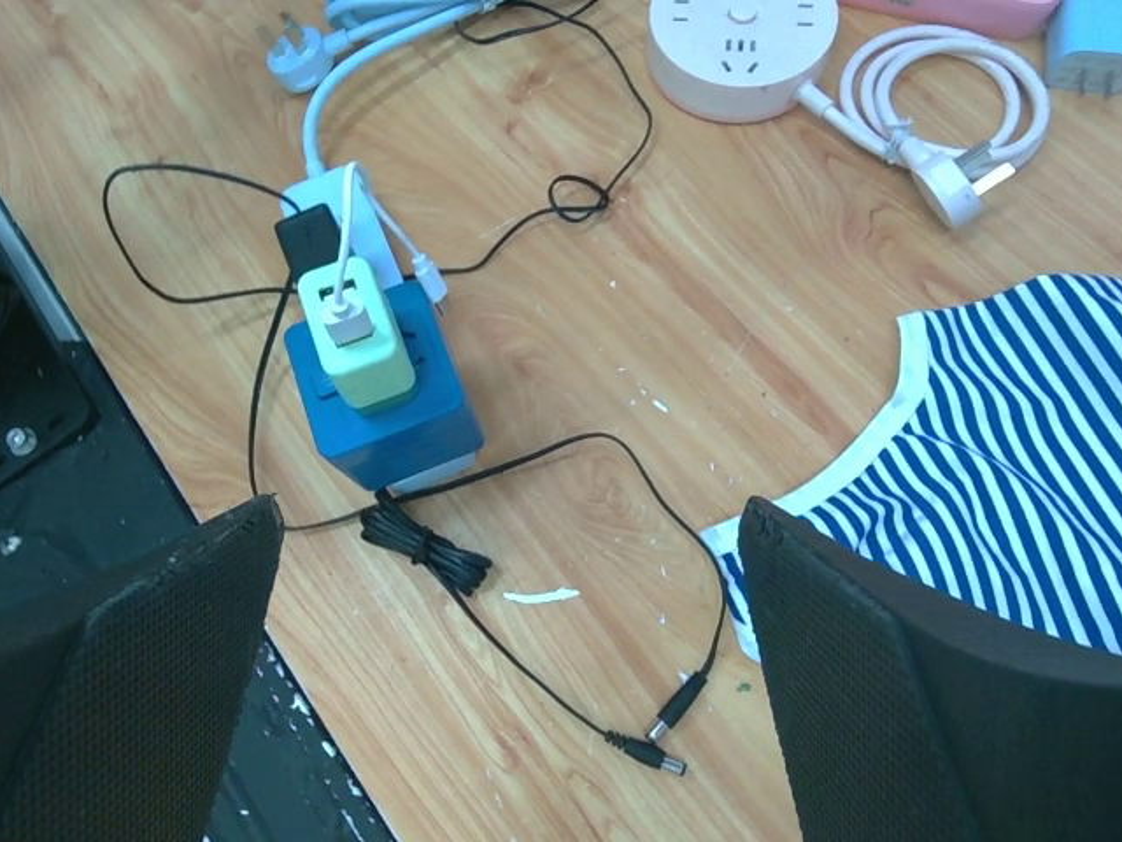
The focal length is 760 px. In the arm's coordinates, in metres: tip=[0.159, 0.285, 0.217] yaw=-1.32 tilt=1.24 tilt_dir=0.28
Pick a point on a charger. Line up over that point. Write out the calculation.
Charger: at (1100, 48)
Spot straight below the gripper: (562, 624)
Offset right in the image ≈ 0.278 m
Offset up in the image ≈ 0.279 m
Image right, in the arm's axes = (cos(yaw), sin(yaw)) = (cos(-1.32), sin(-1.32)) = (0.248, -0.969)
Image up, in the arm's axes = (-sin(yaw), cos(yaw)) = (0.969, 0.248)
Move = offset right × image right + offset up × image up = 0.278 × (0.248, -0.969) + 0.279 × (0.969, 0.248) = (0.339, -0.200) m
New position = tip + move = (0.159, 0.285) + (0.339, -0.200) = (0.498, 0.085) m
Distance to move = √(0.339² + (-0.200)²) = 0.394 m
Already lined up (within 0.02 m)? 0.394 ≥ 0.02, so no
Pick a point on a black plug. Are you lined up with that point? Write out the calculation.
Black plug: at (686, 693)
Spot straight below the gripper: (562, 624)
Offset right in the image ≈ 0.052 m
Offset up in the image ≈ -0.029 m
Image right, in the arm's axes = (cos(yaw), sin(yaw)) = (cos(-1.32), sin(-1.32)) = (0.248, -0.969)
Image up, in the arm's axes = (-sin(yaw), cos(yaw)) = (0.969, 0.248)
Move = offset right × image right + offset up × image up = 0.052 × (0.248, -0.969) + (-0.029) × (0.969, 0.248) = (-0.015, -0.058) m
New position = tip + move = (0.159, 0.285) + (-0.015, -0.058) = (0.144, 0.227) m
Distance to move = √((-0.015)² + (-0.058)²) = 0.060 m
Lined up (within 0.02 m)? 0.060 ≥ 0.02, so no
